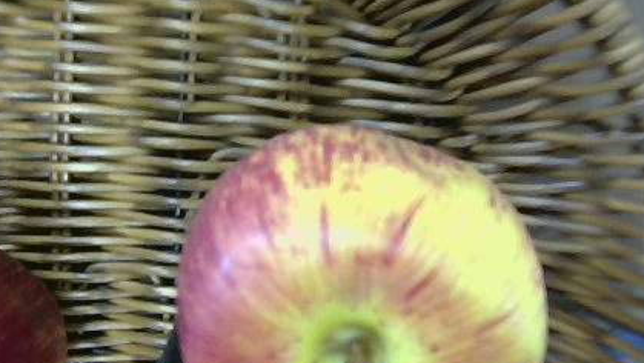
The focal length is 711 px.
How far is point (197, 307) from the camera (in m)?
0.114
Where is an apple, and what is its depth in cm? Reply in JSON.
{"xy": [365, 299], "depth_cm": 10.7}
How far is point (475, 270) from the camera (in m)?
0.107
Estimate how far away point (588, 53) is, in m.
0.174
